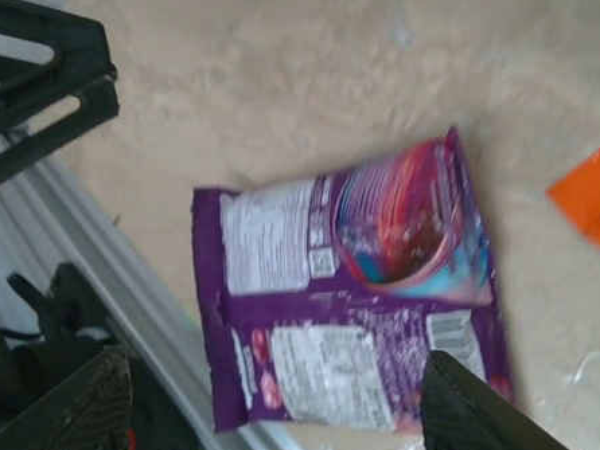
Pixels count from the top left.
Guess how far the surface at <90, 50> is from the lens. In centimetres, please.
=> about 14.2 centimetres
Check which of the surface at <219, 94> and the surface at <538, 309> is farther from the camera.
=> the surface at <219, 94>
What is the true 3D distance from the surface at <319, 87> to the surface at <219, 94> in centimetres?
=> about 7.8 centimetres
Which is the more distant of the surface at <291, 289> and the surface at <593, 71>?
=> the surface at <291, 289>
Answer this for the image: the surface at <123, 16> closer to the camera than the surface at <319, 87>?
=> no
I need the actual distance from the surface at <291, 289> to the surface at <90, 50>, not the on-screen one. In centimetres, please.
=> about 15.0 centimetres
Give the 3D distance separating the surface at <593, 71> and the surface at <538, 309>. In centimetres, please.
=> about 9.7 centimetres
